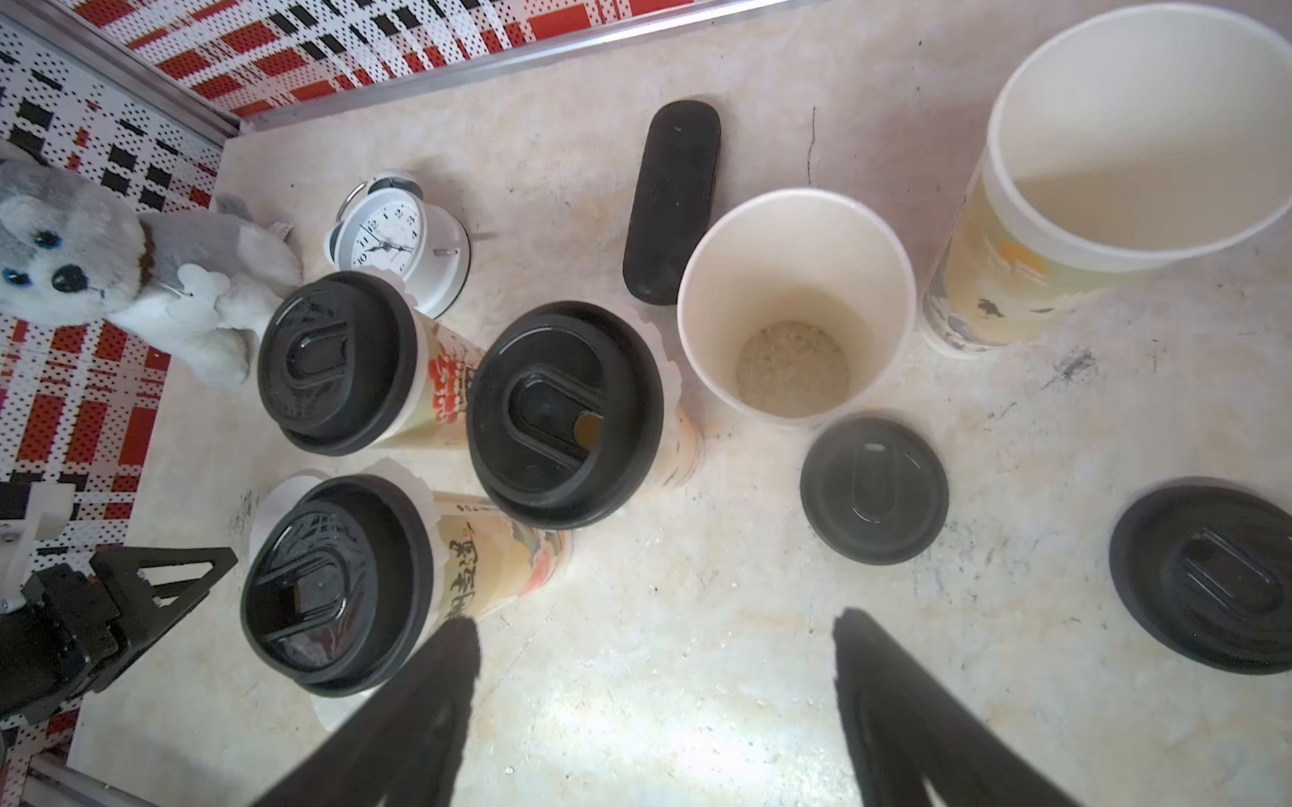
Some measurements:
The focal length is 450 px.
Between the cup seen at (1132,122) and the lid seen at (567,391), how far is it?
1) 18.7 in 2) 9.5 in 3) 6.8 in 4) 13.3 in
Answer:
2
